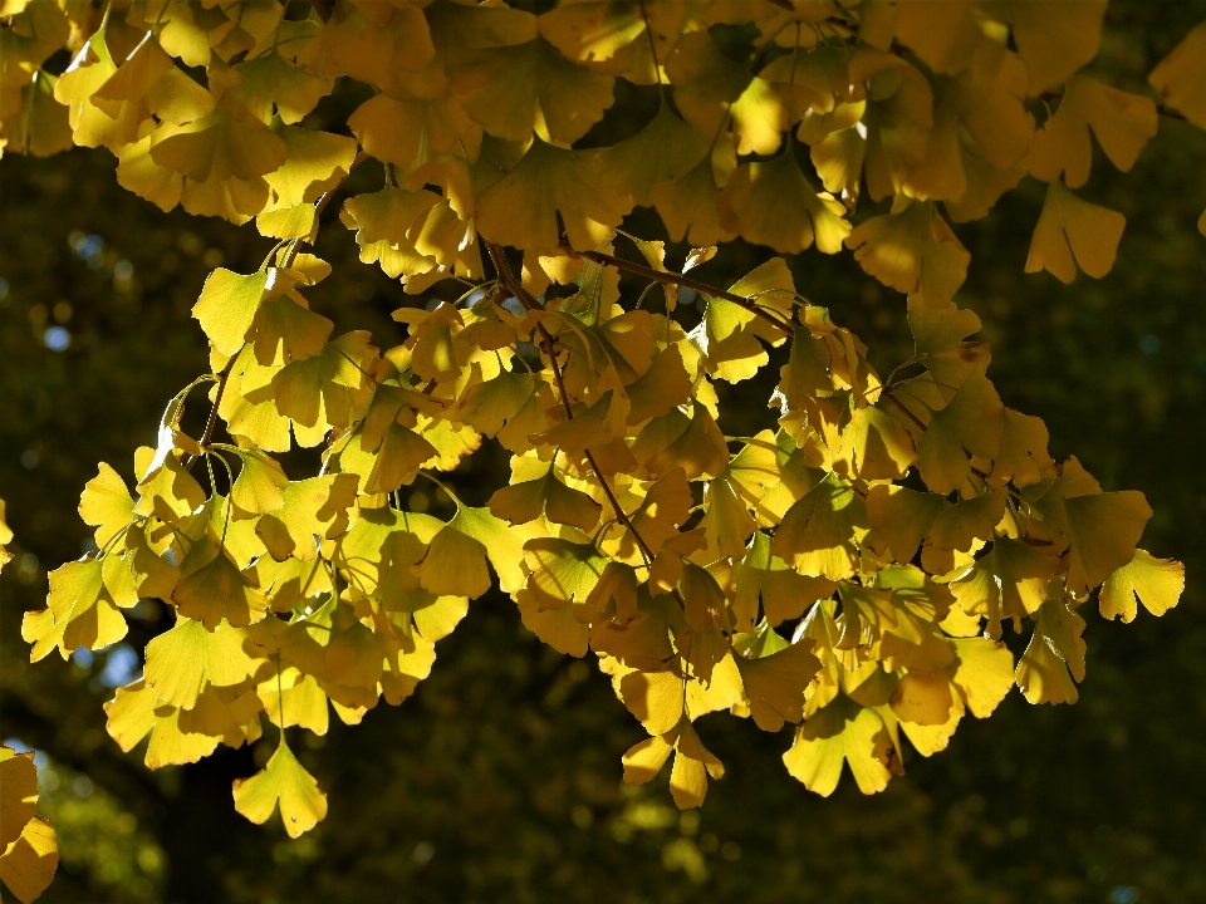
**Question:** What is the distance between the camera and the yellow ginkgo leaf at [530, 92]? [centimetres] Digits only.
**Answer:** 92.5

